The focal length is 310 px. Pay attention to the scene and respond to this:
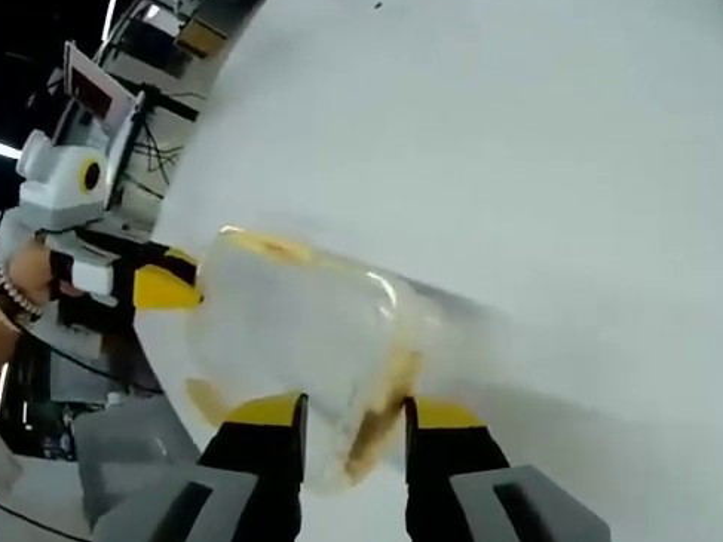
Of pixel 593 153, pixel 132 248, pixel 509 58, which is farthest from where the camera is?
pixel 132 248

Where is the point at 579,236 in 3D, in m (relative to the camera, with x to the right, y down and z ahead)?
(0.115, -0.017, 0.136)

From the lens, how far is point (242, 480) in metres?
0.054

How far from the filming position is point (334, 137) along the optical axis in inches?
10.41

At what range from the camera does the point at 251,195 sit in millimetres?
331

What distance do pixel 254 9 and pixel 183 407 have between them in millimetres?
4850

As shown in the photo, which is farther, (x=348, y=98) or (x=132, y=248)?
(x=348, y=98)

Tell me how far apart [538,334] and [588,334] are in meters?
0.028

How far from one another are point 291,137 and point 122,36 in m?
5.295

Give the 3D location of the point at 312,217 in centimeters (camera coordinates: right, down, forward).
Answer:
(-4.1, -4.5, 26.0)

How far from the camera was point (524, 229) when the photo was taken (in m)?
0.156

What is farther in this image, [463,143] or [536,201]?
[463,143]

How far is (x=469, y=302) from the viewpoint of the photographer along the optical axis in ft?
0.551

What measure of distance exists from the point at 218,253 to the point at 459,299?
0.167 meters

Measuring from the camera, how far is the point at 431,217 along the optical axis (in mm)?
193

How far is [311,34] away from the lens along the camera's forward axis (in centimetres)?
35.5

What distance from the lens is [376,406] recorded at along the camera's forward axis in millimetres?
117

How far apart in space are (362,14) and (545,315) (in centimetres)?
38.3

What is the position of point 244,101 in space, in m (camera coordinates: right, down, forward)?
(-0.187, -0.271, 0.426)

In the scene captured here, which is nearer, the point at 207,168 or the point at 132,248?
the point at 132,248

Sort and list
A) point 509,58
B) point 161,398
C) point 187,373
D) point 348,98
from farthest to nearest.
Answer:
point 161,398
point 187,373
point 348,98
point 509,58

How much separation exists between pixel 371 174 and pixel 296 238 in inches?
3.42

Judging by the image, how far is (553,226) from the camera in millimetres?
146
